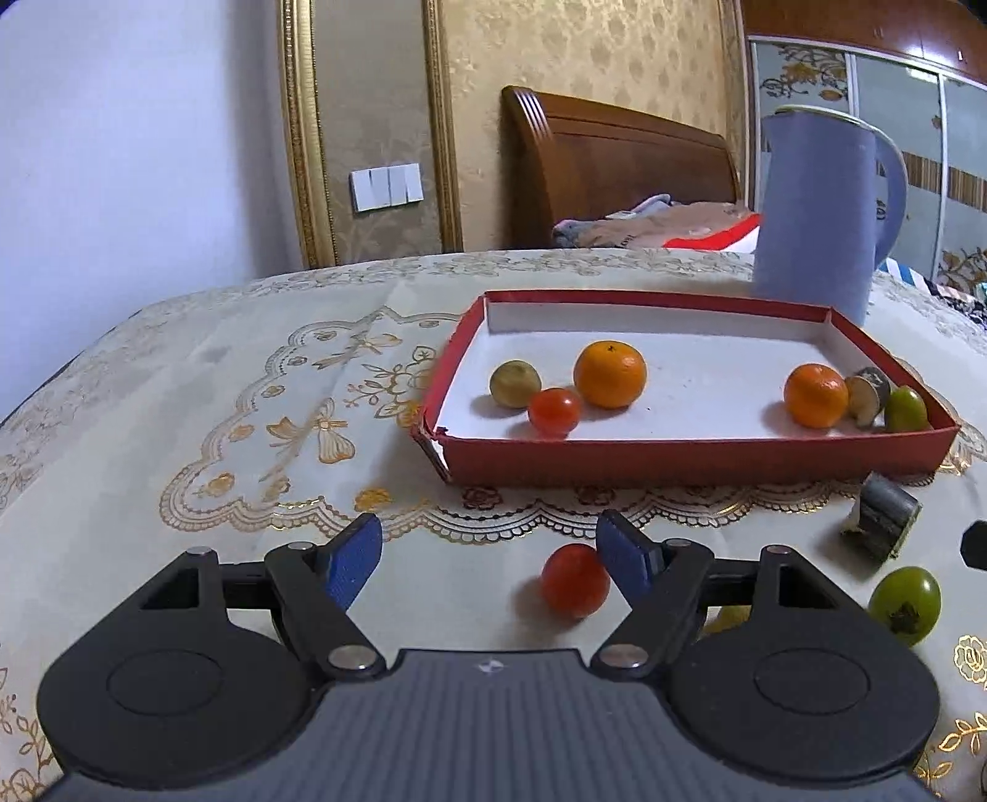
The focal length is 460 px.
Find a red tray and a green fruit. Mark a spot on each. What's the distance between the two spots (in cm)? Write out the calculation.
Red tray: pixel (707, 421), depth ~ 24.9 cm
Green fruit: pixel (516, 380), depth ~ 25.6 cm
Offset across the image ~ 11.5 cm
Depth offset = 25.6 - 24.9 = 0.7 cm
Straight-line distance = sqrt(offset across the image**2 + depth offset**2) = sqrt(11.5**2 + 0.7**2) = 11.5 cm
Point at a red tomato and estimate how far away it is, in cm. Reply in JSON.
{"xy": [574, 575], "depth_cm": 14.3}
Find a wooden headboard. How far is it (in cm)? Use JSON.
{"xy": [584, 160], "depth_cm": 122.1}
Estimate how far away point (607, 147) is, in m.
1.295
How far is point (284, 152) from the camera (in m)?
0.720
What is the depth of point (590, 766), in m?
0.040
